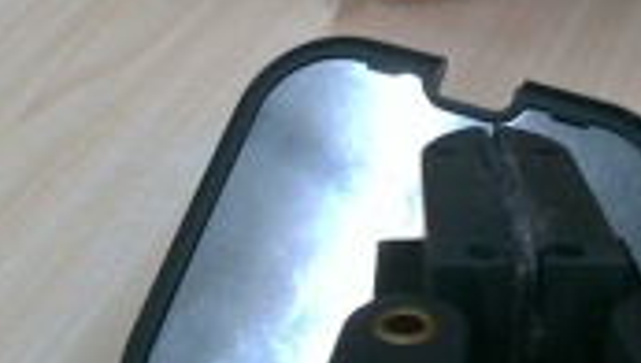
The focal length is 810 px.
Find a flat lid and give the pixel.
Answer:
(272, 250)

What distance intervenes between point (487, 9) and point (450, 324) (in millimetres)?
222

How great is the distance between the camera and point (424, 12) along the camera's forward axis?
0.913ft

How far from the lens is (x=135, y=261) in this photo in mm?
239

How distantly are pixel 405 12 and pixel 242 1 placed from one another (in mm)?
59

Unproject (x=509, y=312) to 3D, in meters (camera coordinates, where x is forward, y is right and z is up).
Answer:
(0.080, 0.019, -0.013)

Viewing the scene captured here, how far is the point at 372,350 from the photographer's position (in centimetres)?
7.0

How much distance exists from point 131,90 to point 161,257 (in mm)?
64

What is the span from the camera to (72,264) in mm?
241

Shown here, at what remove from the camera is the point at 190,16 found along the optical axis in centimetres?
28.9

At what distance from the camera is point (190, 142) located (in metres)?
0.26

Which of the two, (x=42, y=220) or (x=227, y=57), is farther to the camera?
(x=227, y=57)

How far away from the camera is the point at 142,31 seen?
0.944 feet

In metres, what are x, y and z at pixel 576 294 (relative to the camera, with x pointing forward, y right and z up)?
(0.078, 0.025, -0.011)

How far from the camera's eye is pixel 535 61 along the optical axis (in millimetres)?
261

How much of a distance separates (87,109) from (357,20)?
9.4 centimetres

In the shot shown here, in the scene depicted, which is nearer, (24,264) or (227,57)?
(24,264)
